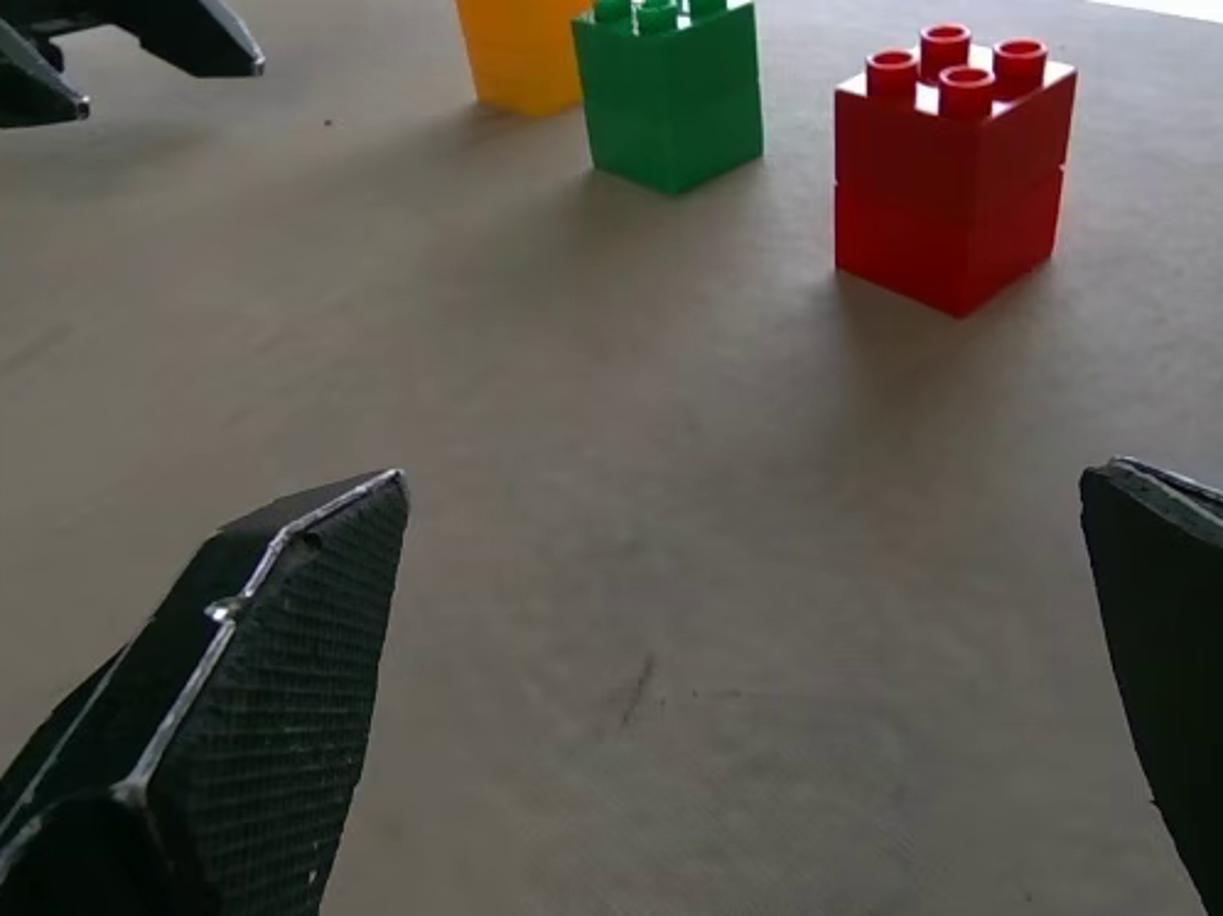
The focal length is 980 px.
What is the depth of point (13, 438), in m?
0.186
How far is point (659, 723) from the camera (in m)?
0.125
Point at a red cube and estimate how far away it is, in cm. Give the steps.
Pixel: (949, 170)
Edge pixels: (928, 305), (964, 27)
Span in the image = √((964 - 928)² + (305 - 27)²) = 280 px
Actual span ≈ 5.0 cm
Depth = focal length × actual span / span in the image = 980 × 5.0 / 280 = 17.5 cm
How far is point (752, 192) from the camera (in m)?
0.234
